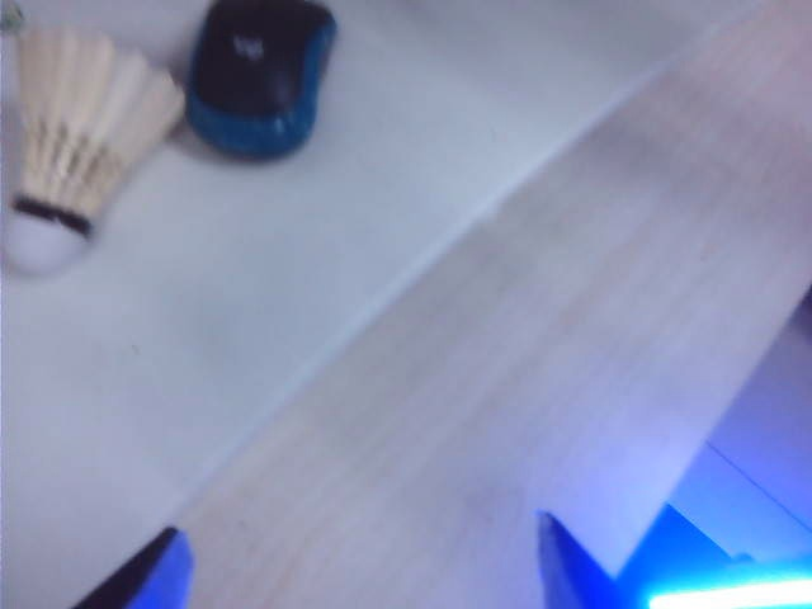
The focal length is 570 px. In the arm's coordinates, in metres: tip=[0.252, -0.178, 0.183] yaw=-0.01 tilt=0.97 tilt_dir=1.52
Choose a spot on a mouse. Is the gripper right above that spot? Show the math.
Mouse: pixel (260, 56)
Going straight down, the gripper lands at: (364, 572)
Error right in the picture ≈ -0.053 m
Error up in the picture ≈ 0.184 m
Picture right, in the arm's axes = (cos(yaw), sin(yaw)) = (cos(-0.01), sin(-0.01)) = (1.000, -0.010)
Picture up, in the arm's axes = (-sin(yaw), cos(yaw)) = (0.010, 1.000)
Move = error right × picture right + error up × picture up = -0.053 × (1.000, -0.010) + 0.184 × (0.010, 1.000) = (-0.051, 0.185) m
New position = tip + move = (0.252, -0.178) + (-0.051, 0.185) = (0.201, 0.007) m
Length of the move = √((-0.051)² + 0.185²) = 0.192 m
Lined up (within 0.02 m)? 0.192 ≥ 0.02, so no
